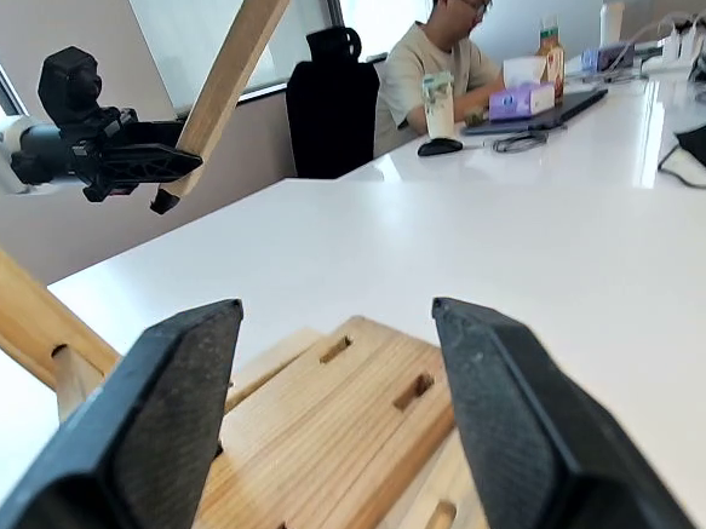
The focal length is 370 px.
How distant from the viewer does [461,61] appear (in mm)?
1251

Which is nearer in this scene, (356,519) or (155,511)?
(155,511)

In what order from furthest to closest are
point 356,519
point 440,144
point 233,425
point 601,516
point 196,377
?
point 440,144 > point 233,425 > point 356,519 > point 196,377 > point 601,516

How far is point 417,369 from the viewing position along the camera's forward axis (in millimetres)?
264

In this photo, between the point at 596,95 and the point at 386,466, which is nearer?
the point at 386,466

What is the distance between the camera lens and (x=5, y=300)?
177mm

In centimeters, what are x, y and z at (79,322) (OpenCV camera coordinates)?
(-15.1, 3.2, 20.1)

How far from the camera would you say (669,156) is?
567mm

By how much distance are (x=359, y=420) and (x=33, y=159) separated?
0.36 m

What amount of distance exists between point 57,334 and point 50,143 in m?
0.23

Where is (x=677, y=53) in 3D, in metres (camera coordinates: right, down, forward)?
(0.891, -0.577, 1.033)

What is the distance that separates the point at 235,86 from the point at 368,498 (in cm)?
30.9

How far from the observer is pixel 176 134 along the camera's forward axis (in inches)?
13.46

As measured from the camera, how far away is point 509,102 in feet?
3.04

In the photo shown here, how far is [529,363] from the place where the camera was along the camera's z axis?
0.06 meters

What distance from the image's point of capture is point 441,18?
1.16 meters

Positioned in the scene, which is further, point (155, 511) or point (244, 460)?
point (244, 460)

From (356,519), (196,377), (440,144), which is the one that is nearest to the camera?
(196,377)

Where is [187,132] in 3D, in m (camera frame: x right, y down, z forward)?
(-0.143, -0.113, 0.325)

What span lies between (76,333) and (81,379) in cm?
3.1

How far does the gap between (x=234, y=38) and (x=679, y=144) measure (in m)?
0.67

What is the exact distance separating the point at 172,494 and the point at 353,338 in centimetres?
25.7

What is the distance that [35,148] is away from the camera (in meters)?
0.33
